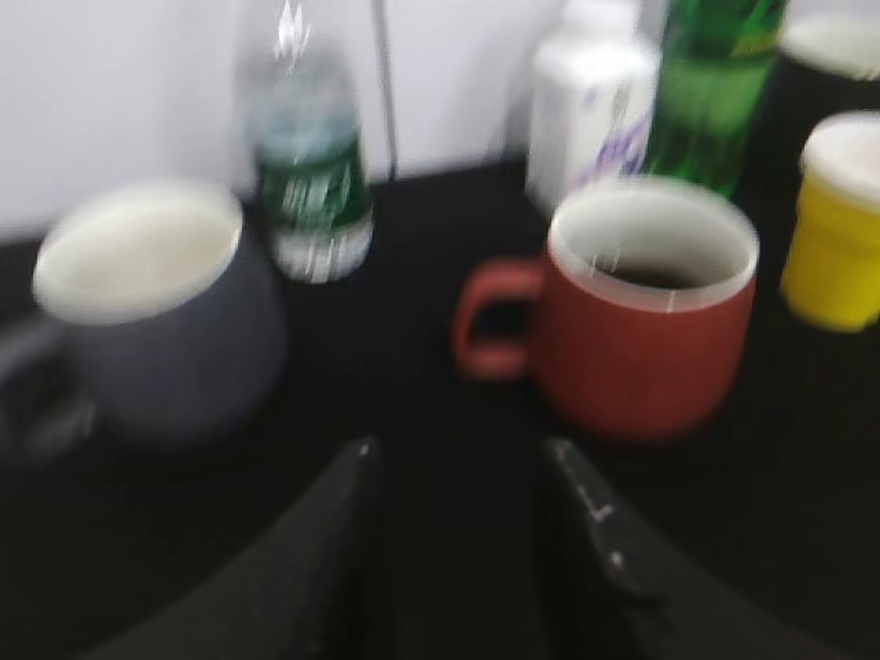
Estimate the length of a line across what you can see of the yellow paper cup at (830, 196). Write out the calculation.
Actual span ≈ 10.3 cm
Edge pixels: (830, 117), (830, 329)
Span in the image = 329 − 117 = 212 px
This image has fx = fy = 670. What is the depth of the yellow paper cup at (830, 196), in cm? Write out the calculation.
Distance from the camera = focal length × actual span / span in the image = 670 × 10.3 / 212 = 32.6 cm
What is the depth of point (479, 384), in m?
0.32
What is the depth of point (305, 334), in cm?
34.3
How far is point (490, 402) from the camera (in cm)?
30.7
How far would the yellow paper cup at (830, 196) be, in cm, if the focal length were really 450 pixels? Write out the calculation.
Distance from the camera = focal length × actual span / span in the image = 450 × 10.3 / 212 = 21.9 cm
